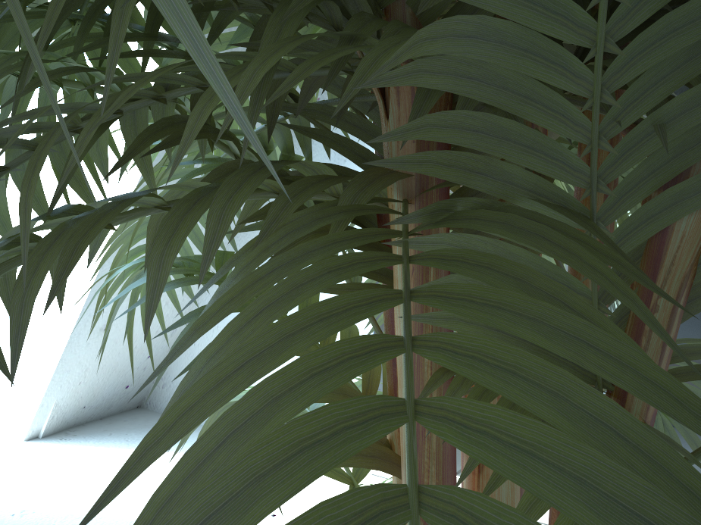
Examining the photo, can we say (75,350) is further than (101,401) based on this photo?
No

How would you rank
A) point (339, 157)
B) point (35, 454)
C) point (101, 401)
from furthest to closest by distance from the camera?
point (101, 401)
point (35, 454)
point (339, 157)

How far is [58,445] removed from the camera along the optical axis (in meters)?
2.07

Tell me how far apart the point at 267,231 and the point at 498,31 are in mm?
111

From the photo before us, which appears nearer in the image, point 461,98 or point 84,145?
point 84,145

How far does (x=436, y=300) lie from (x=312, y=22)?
172 mm

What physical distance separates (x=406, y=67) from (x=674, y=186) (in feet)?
0.37

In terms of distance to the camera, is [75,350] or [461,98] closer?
[461,98]

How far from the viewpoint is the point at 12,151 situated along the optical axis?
0.32 metres

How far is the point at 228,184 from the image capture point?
0.27 metres

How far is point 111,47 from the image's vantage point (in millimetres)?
236

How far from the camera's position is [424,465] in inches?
12.6

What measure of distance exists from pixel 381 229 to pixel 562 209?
2.7 inches

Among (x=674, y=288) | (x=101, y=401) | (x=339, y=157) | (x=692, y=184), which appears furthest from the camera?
(x=101, y=401)

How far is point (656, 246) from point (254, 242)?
158 millimetres

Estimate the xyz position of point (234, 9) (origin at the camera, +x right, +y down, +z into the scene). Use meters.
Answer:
(-0.06, -0.13, 0.35)

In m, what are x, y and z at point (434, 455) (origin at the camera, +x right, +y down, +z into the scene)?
(0.04, 0.09, 0.32)

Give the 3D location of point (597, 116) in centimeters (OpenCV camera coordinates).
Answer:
(8, -5, 22)

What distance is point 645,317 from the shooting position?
0.20 metres

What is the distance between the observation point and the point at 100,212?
0.27m

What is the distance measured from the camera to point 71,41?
0.36 meters

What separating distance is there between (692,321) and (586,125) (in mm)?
1315

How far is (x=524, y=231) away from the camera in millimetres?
222
